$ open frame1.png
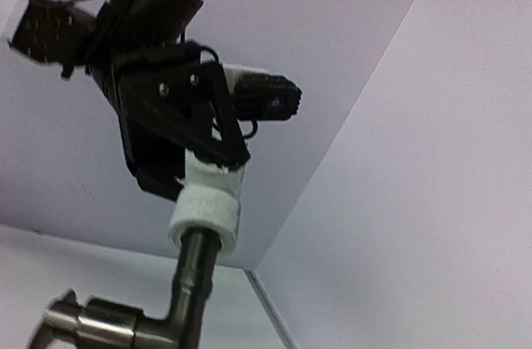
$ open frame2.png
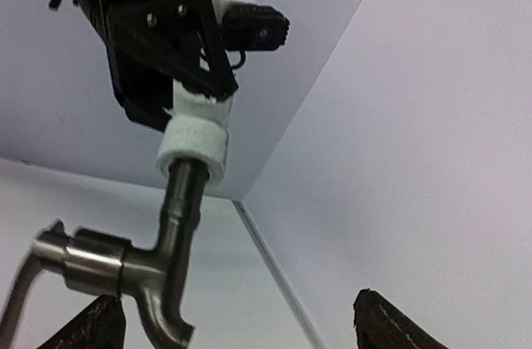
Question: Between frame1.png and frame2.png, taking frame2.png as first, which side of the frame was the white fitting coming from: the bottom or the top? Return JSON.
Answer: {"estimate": "the top"}

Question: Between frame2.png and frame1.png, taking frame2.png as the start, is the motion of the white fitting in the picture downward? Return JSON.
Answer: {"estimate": "yes"}

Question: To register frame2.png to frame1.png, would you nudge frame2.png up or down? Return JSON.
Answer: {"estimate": "down"}

